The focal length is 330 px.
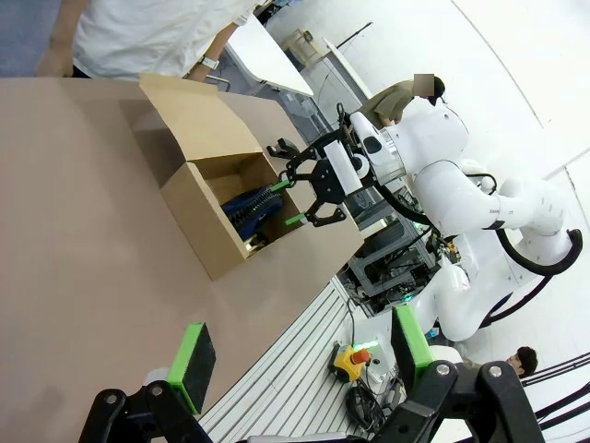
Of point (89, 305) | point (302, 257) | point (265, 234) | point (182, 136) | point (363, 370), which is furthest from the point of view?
point (363, 370)

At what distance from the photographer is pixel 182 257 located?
514mm

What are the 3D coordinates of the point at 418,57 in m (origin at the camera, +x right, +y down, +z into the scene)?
(1.517, -2.083, 3.579)

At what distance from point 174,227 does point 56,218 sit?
20.3 cm

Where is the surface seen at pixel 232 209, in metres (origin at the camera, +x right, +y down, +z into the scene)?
(-0.101, -0.027, 0.535)

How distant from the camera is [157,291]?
0.446 meters

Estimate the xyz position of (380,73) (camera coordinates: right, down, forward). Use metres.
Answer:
(1.078, -1.939, 3.848)

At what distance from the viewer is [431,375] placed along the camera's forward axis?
3.59 inches

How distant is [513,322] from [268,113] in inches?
141.17

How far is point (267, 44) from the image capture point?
4.774ft

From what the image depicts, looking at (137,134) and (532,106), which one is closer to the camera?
(137,134)

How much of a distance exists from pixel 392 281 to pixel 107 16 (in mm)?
2630

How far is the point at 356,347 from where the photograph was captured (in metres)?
0.962

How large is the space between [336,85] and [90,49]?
3762 millimetres

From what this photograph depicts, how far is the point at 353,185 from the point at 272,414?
0.508m

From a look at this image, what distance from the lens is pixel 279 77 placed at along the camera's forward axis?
1314 mm

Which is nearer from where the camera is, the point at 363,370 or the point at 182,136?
the point at 182,136

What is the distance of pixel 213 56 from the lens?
31.72 inches

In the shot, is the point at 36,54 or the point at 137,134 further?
the point at 36,54

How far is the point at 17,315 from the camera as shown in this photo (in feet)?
0.886

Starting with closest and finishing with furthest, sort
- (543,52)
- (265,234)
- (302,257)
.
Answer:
(265,234) < (302,257) < (543,52)

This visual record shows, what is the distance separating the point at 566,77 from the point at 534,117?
731mm

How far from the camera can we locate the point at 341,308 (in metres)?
1.058
